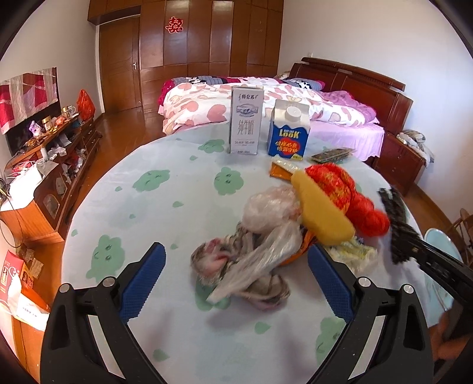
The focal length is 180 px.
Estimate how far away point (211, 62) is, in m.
2.585
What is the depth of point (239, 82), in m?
1.565
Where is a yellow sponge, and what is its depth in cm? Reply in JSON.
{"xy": [321, 207], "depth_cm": 14.4}
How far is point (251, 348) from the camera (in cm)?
10.9
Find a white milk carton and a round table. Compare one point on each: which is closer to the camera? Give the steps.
White milk carton: at (246, 120), depth: about 30.4 cm
Round table: at (165, 201), depth: about 23.3 cm
Compare the depths: 23.3 < 30.4
Closer to the camera: round table
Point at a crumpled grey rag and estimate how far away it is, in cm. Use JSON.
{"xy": [266, 289], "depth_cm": 13.7}
